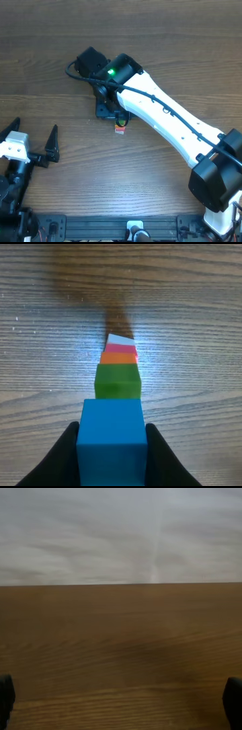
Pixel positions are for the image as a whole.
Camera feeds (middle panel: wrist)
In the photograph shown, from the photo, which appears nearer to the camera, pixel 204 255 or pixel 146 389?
pixel 204 255

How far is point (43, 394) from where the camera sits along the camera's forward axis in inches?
9.31

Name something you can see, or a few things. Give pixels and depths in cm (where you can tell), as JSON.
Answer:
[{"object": "orange cube", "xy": [117, 358]}, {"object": "blue cube", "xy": [111, 425], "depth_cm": 8.6}, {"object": "pale cube", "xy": [121, 339], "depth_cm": 20.7}, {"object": "green cube", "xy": [117, 382], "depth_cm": 12.1}]

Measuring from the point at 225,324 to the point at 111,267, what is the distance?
12.1cm

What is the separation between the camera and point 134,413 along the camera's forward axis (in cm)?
9.3

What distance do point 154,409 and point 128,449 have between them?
177 mm

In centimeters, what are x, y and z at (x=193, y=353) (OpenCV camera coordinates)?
(7.4, -1.1, 22.5)

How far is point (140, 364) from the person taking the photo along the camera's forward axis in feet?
0.745

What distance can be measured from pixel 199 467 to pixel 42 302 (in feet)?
0.897

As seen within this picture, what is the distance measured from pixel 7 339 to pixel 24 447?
0.137 meters

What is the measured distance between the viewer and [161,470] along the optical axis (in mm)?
64

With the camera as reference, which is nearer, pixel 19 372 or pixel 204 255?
pixel 204 255

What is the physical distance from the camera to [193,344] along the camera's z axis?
221mm

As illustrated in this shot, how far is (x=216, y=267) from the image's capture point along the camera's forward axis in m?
0.195

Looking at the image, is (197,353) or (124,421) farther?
(197,353)

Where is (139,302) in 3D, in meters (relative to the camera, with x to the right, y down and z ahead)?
(0.018, -0.058, 0.204)

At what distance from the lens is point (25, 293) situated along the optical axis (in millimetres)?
197

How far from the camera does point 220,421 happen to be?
0.258 metres
